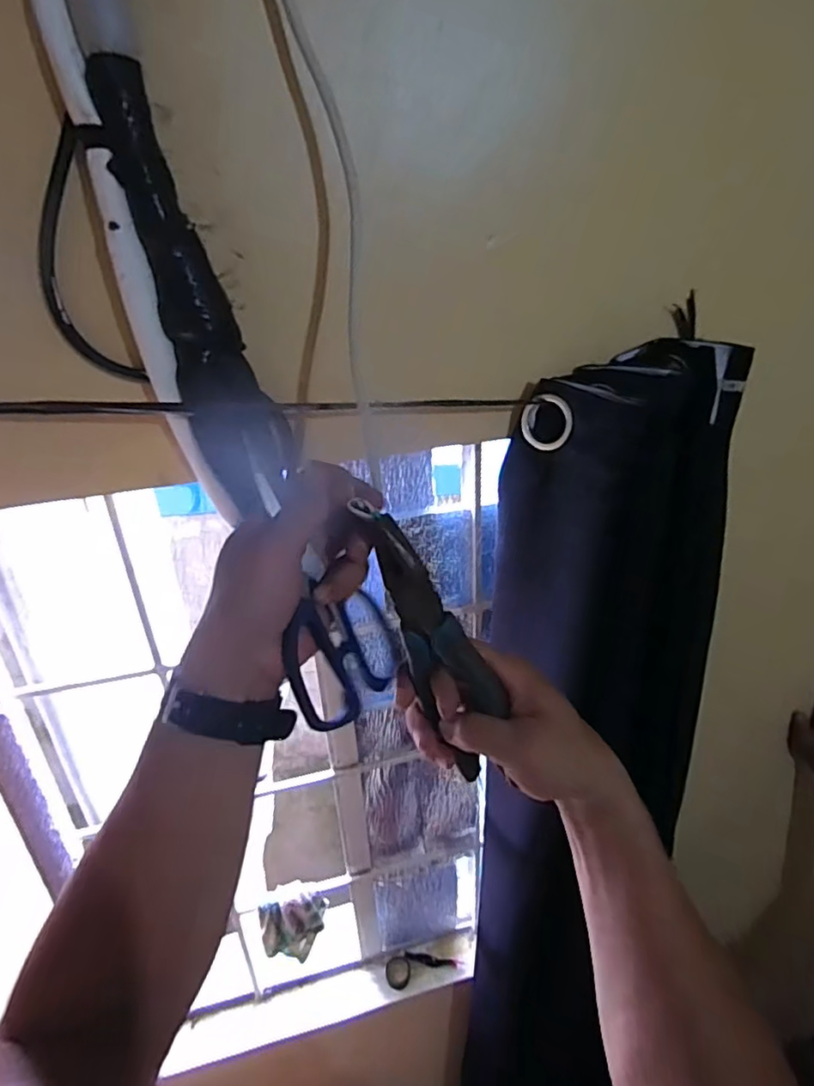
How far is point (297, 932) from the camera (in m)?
0.920
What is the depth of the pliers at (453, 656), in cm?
36.3
